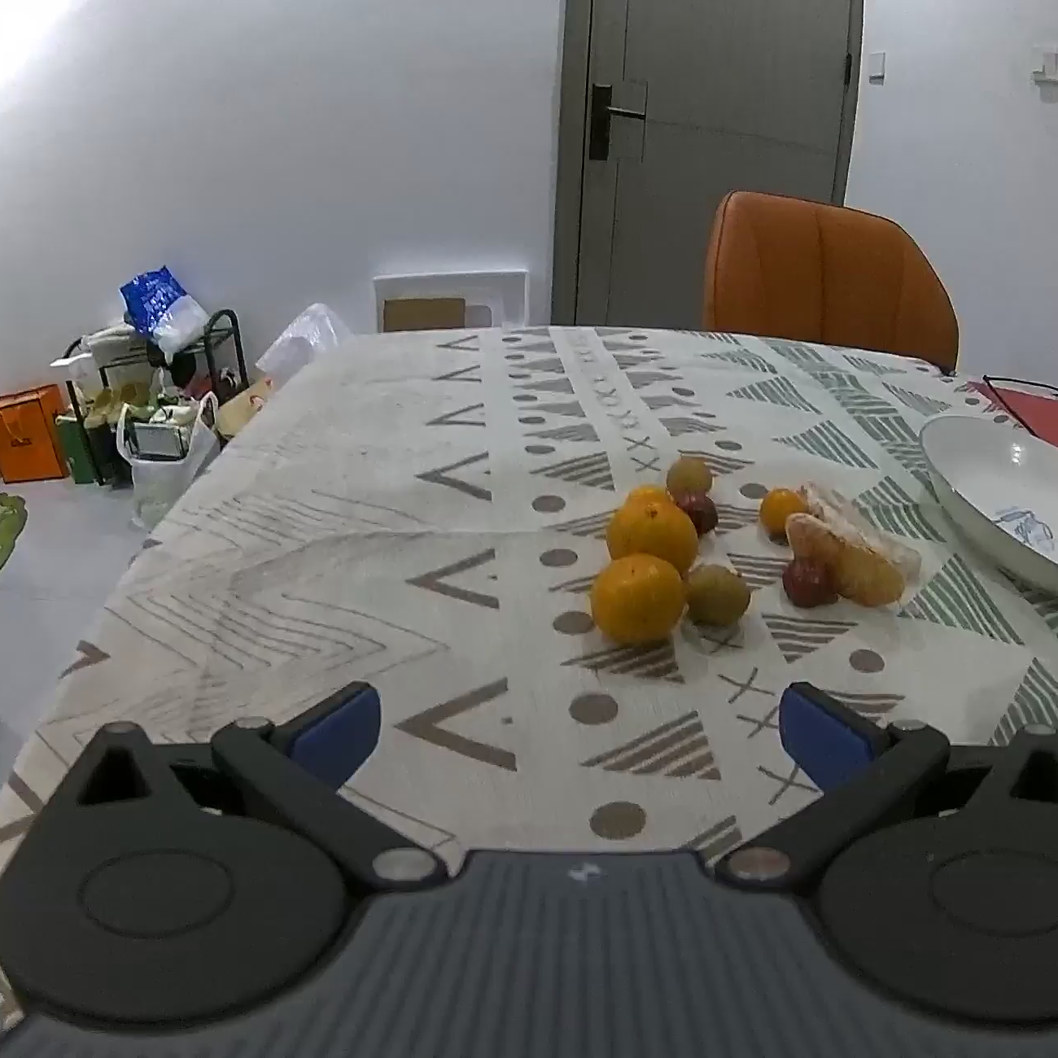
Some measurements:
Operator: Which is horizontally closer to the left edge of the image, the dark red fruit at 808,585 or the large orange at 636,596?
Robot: The large orange.
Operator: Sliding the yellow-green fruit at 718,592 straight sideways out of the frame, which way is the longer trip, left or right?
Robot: Left.
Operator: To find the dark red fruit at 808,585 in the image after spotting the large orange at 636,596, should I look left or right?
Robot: Right.
